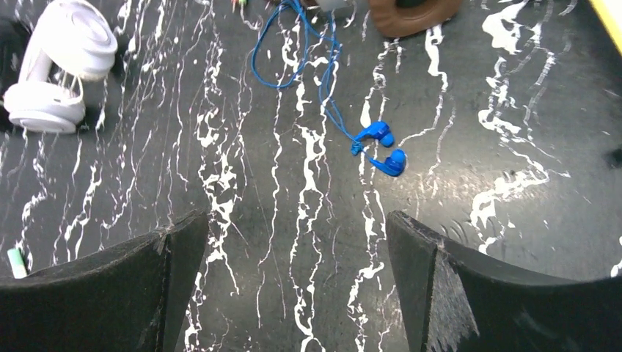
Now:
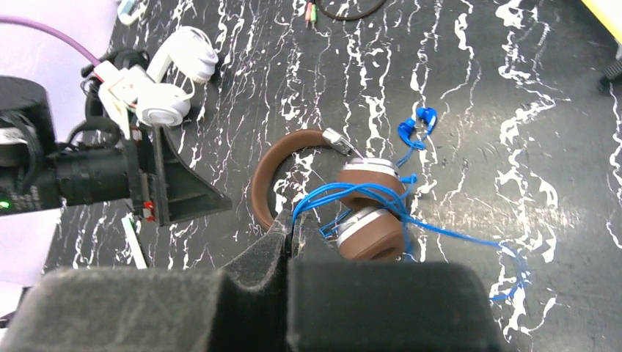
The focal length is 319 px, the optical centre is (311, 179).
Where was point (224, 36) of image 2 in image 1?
[128, 9]
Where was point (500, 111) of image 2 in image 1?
[474, 178]
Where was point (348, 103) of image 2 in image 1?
[279, 134]
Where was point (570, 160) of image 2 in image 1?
[558, 264]
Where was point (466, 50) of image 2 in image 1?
[438, 78]
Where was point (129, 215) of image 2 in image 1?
[19, 244]
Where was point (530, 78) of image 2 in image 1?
[520, 135]
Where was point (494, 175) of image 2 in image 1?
hidden
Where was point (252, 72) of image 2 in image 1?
[162, 69]
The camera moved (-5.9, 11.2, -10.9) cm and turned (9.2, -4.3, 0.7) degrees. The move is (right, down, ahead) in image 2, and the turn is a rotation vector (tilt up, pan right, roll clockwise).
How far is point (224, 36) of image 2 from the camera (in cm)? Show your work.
Match in image 1: (128, 9)
Lens distortion: small
Corrected for the turn = (128, 9) rotated by (-9.2, 4.3, -0.7) degrees = (168, 77)
Disparity in x = 168 − 224 = -56 px
Pixels from centre = 168 − 311 = -143 px
Depth = (focal length × move right − pixels from centre × move ahead) / disparity = (319 × (-5.9) − (-143) × (-10.9)) / (-56) = (-1882.1 − 1558.7) / (-56) = -3440.8 / (-56) = 61.4 cm
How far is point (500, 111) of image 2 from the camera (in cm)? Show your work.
Match in image 1: (474, 178)
Lens distortion: small
Corrected for the turn = (474, 178) rotated by (-9.2, 4.3, -0.7) degrees = (508, 228)
Disparity in y = 228 − 111 = 117 px
Pixels from centre = 228 − 179 = 49 px
Depth = (focal length × move down − pixels from centre × move ahead) / disparity = (319 × 11.2 − 49 × (-10.9)) / 117 = (3572.8 − (-534.1)) / 117 = 4106.9 / 117 = 35.1 cm
